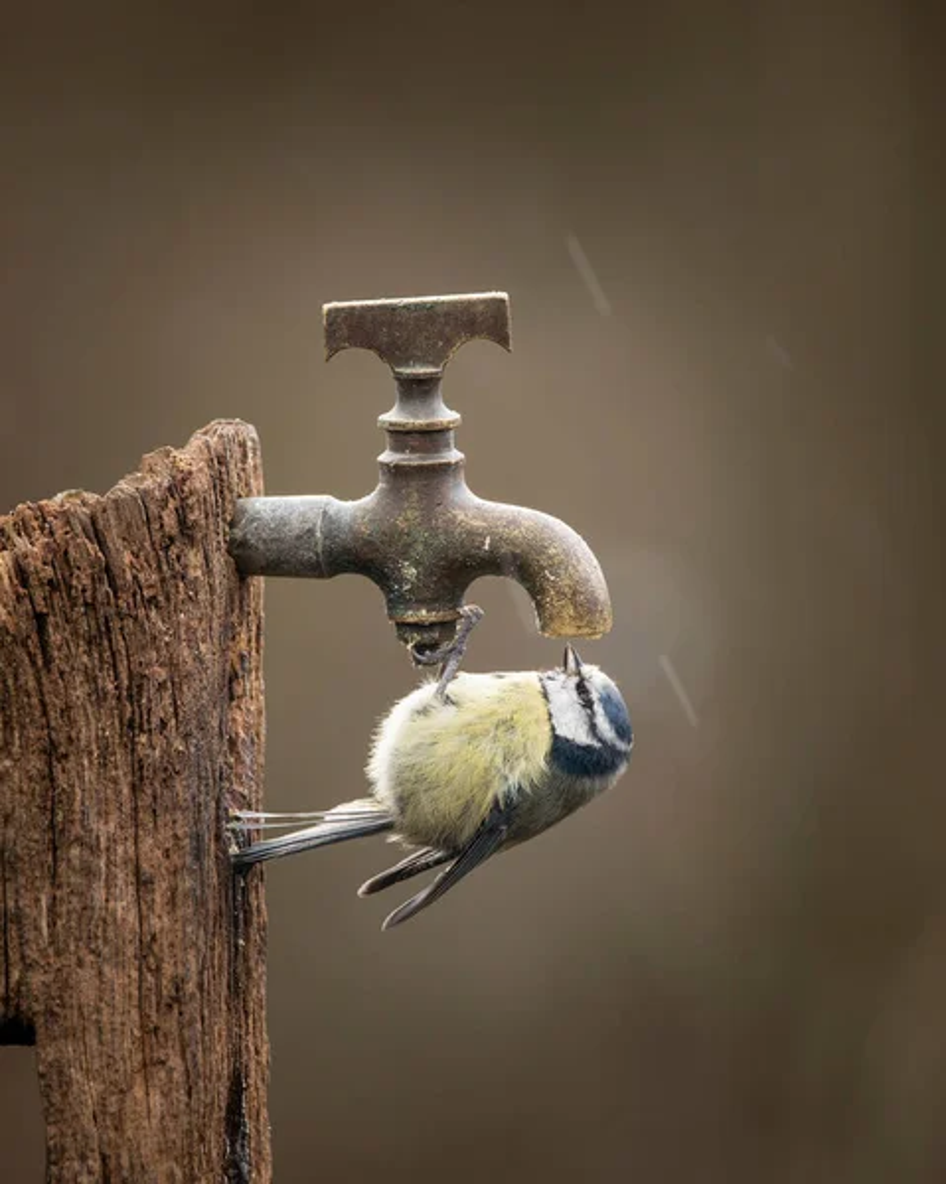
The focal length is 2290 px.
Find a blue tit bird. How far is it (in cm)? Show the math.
Position in the image: (471, 772)
Endpoints: (237, 867), (621, 701)
Apparent size = √((621 - 237)² + (867 - 701)²) = 418 px
Actual size ≈ 11.7 cm
Depth = focal length · actual size / apparent size = 2290 · 11.7 / 418 = 64.1 cm
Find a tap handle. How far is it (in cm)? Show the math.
Position in the image: (417, 328)
Endpoints: (326, 334), (508, 322)
Apparent size = √((508 - 326)² + (334 - 322)²) = 182 px
Actual size ≈ 4.6 cm
Depth = focal length · actual size / apparent size = 2290 · 4.6 / 182 = 57.9 cm
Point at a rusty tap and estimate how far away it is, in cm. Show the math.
Position in the image: (425, 494)
Endpoints: (338, 304), (551, 636)
Apparent size = √((551 - 338)² + (636 - 304)²) = 394 px
Actual size ≈ 10.0 cm
Depth = focal length · actual size / apparent size = 2290 · 10.0 / 394 = 58.1 cm
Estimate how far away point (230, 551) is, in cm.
57.1
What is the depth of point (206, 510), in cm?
55.6
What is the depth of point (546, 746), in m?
0.639
